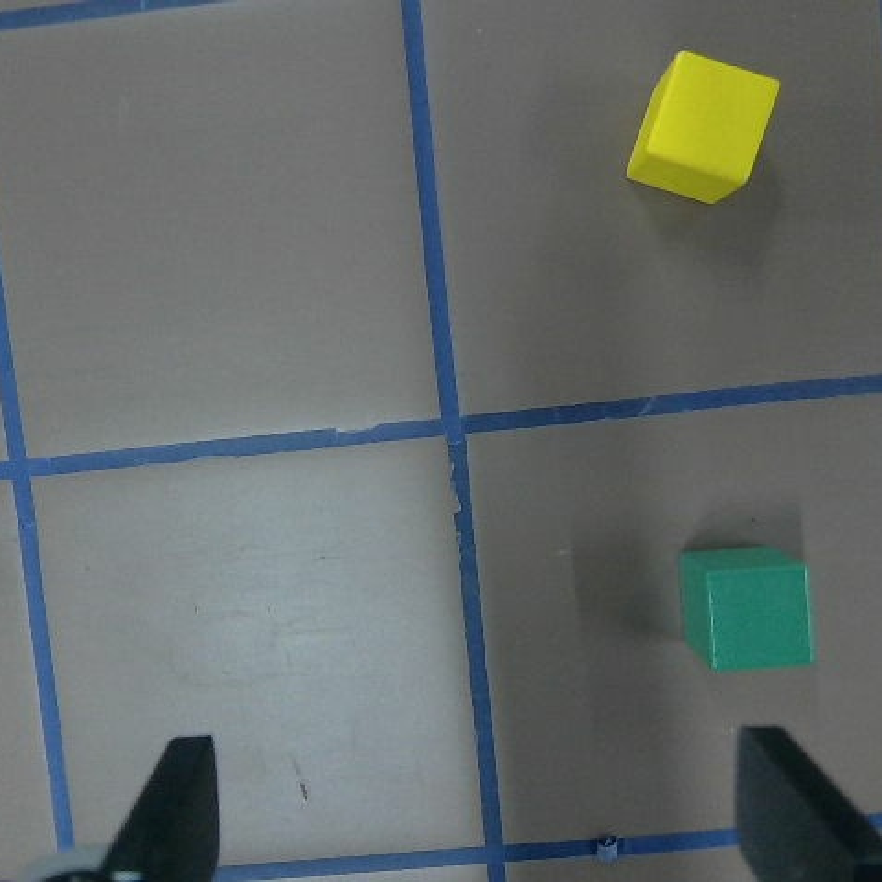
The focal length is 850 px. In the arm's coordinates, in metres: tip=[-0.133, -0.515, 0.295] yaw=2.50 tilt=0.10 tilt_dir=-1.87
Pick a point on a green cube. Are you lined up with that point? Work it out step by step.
Green cube: pixel (743, 596)
Spot straight below the gripper: (450, 538)
Offset right in the picture ≈ 0.140 m
Offset up in the picture ≈ -0.024 m
Picture right, in the arm's axes = (cos(yaw), sin(yaw)) = (cos(2.50), sin(2.50)) = (-0.801, 0.598)
Picture up, in the arm's axes = (-sin(yaw), cos(yaw)) = (-0.598, -0.801)
Move = offset right × picture right + offset up × picture up = 0.140 × (-0.801, 0.598) + (-0.024) × (-0.598, -0.801) = (-0.098, 0.103) m
Goal = tip + move = (-0.133, -0.515) + (-0.098, 0.103) = (-0.231, -0.412) m
Length of the move = √((-0.098)² + 0.103²) = 0.142 m
Lined up (within 0.02 m)? 0.142 ≥ 0.02, so no
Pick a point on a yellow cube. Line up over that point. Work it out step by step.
Yellow cube: pixel (706, 118)
Spot straight below the gripper: (450, 538)
Offset right in the picture ≈ 0.123 m
Offset up in the picture ≈ 0.201 m
Picture right, in the arm's axes = (cos(yaw), sin(yaw)) = (cos(2.50), sin(2.50)) = (-0.801, 0.598)
Picture up, in the arm's axes = (-sin(yaw), cos(yaw)) = (-0.598, -0.801)
Move = offset right × picture right + offset up × picture up = 0.123 × (-0.801, 0.598) + 0.201 × (-0.598, -0.801) = (-0.219, -0.087) m
Goal = tip + move = (-0.133, -0.515) + (-0.219, -0.087) = (-0.352, -0.602) m
Length of the move = √((-0.219)² + (-0.087)²) = 0.236 m
Lined up to begin with (within 0.02 m)? 0.236 ≥ 0.02, so no
